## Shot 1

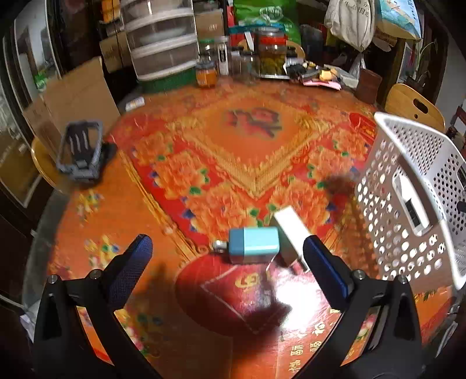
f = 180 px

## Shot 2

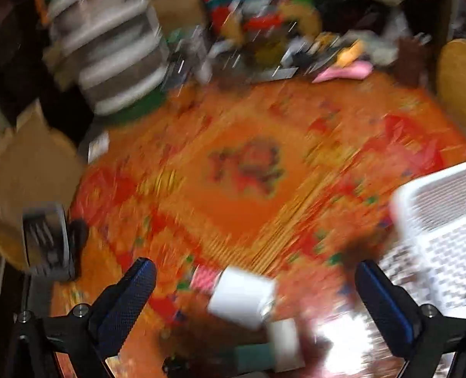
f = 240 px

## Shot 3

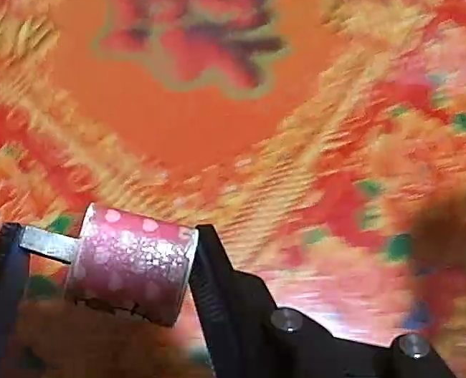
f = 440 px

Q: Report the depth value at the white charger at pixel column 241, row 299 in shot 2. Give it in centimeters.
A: 21.8
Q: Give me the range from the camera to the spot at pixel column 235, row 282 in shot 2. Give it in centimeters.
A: 23.0
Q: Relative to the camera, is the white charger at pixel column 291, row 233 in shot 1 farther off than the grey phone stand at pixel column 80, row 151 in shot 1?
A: No
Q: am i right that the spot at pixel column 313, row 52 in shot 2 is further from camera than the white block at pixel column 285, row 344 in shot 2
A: Yes
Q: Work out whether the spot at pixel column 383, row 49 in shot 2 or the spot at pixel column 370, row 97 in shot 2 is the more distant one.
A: spot at pixel column 383, row 49 in shot 2
